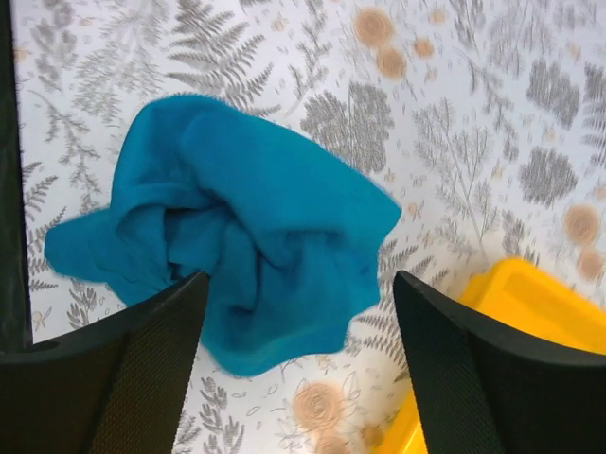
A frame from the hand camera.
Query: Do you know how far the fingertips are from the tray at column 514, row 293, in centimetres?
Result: 27.9 centimetres, roughly.
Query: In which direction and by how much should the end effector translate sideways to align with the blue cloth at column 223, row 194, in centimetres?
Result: That's 5.2 centimetres to the left.
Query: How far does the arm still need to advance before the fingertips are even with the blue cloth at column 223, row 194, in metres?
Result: 0.095 metres ahead.
